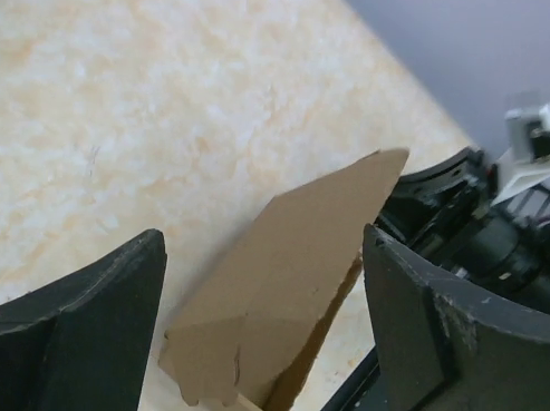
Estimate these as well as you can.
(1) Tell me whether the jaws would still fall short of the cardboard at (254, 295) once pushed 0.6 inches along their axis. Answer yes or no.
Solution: Yes.
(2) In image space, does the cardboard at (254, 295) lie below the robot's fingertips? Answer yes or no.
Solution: Yes.
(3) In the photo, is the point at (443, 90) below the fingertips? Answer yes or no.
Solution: No.
